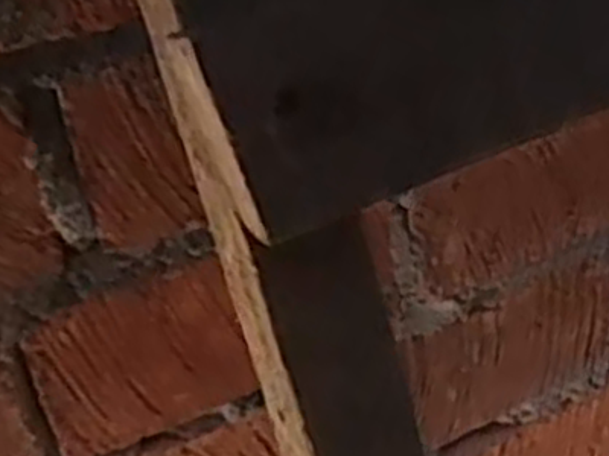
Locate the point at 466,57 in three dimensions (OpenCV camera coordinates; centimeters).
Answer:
(5.3, -5.6, 33.2)

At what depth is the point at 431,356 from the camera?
698mm

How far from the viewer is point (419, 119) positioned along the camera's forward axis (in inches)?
12.86

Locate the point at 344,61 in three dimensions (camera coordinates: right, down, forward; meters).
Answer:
(0.013, -0.052, 0.320)

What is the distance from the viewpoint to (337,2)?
32.3cm

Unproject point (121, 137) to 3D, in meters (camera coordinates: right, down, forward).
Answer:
(-0.086, -0.046, 0.535)

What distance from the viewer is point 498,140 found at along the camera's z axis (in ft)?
1.085

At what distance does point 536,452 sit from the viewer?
78.4cm

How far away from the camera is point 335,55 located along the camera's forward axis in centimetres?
31.9

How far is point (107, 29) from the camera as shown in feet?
1.649

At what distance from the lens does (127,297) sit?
58.2 cm

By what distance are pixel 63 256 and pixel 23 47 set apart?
11.2 cm

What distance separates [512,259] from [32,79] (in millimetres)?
328

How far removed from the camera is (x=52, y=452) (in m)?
0.613
